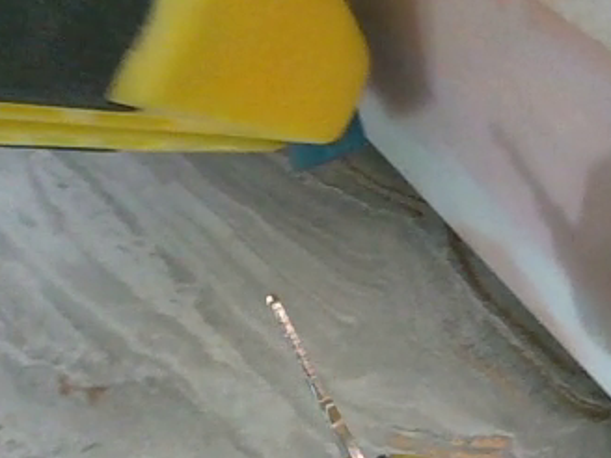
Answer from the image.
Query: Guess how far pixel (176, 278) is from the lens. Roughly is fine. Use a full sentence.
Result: The depth of pixel (176, 278) is 7 inches.
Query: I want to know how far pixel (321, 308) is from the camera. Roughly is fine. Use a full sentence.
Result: Relative to the camera, pixel (321, 308) sits at a depth of 6 inches.
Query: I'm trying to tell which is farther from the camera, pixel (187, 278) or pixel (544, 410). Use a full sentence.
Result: Given pixel (187, 278) and pixel (544, 410), the farther one from the lens is pixel (187, 278).
